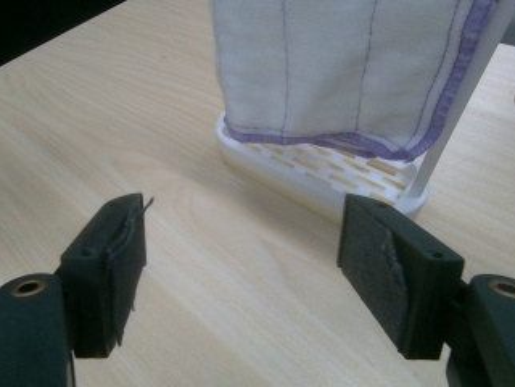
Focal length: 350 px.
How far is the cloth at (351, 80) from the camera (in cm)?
18.7
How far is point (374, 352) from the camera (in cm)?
19.2
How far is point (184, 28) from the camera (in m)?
0.47
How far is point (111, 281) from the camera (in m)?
0.07
